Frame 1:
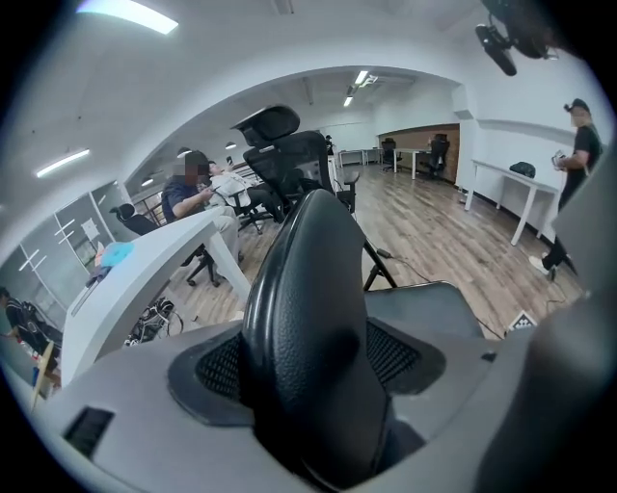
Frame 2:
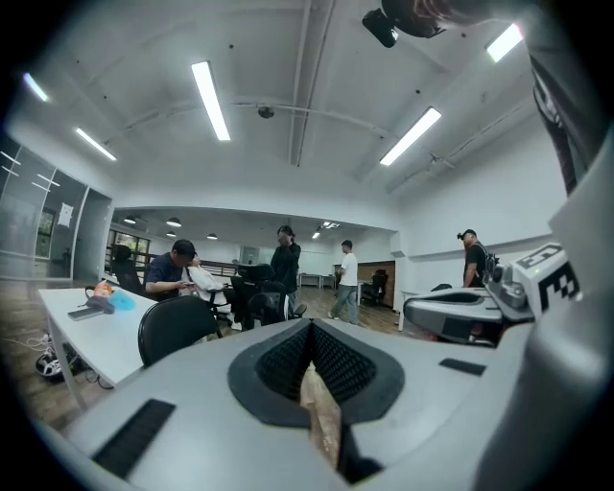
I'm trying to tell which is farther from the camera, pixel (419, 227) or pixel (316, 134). pixel (419, 227)
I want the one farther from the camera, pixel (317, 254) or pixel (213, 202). pixel (317, 254)
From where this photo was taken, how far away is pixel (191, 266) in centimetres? 197.5 centimeters
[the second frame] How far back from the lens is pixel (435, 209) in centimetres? 251.7 centimeters
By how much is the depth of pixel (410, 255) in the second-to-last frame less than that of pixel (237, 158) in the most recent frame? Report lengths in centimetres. 186.8 centimeters
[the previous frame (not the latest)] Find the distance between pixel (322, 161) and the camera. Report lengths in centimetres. 65.8 centimeters
